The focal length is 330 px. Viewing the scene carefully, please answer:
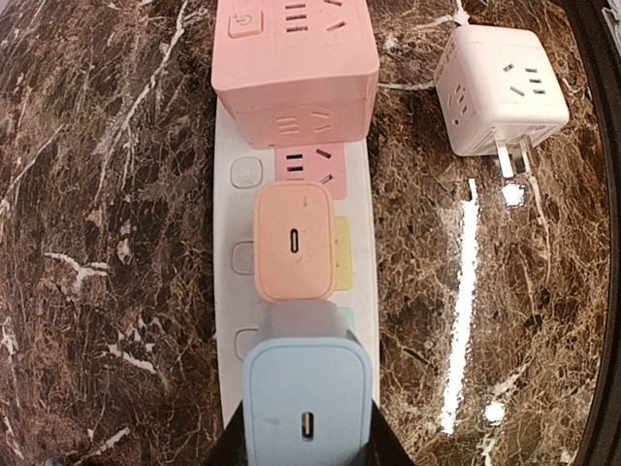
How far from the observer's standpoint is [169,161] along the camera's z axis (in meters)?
0.199

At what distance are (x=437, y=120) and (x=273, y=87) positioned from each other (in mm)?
124

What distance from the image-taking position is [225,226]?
15.9 cm

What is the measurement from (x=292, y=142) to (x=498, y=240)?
0.130 meters

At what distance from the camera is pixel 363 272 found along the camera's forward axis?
0.490ft

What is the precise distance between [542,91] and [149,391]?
11.09 inches

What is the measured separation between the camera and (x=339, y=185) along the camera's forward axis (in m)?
0.155

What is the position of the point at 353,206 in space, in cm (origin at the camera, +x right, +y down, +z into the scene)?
(2.4, -1.3, 15.3)

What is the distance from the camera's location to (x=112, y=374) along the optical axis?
0.186 meters

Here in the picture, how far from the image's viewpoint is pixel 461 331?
16.8 centimetres

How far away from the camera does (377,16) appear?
19.9 centimetres

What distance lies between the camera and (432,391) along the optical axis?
0.165 meters

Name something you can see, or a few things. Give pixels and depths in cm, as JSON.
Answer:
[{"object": "light blue plug", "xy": [307, 403], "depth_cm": 6.2}, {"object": "white power strip", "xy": [226, 291], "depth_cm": 15.5}, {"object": "peach plug", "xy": [296, 243], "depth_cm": 11.1}]

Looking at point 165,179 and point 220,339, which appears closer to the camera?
point 220,339

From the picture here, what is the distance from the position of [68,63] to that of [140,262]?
0.213m

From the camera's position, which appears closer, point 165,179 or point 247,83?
point 247,83

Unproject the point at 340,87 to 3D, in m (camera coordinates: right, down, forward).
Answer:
(0.013, -0.051, 0.108)

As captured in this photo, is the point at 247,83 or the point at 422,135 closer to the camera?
the point at 247,83
